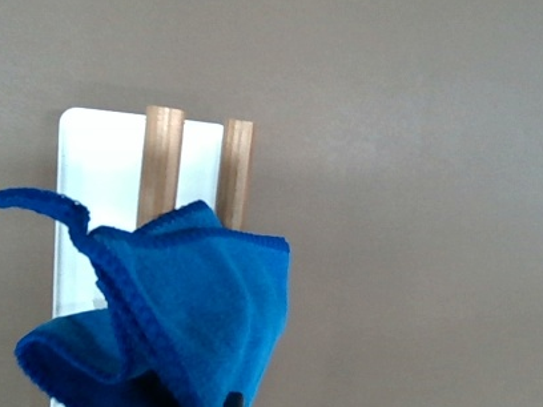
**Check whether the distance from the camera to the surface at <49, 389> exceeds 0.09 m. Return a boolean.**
true

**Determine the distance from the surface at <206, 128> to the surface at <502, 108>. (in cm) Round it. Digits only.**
26

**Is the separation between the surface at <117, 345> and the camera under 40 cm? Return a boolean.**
true

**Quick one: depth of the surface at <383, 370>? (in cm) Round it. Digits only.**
43

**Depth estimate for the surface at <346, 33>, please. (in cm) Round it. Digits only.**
38

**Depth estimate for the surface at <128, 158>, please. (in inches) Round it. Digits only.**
12

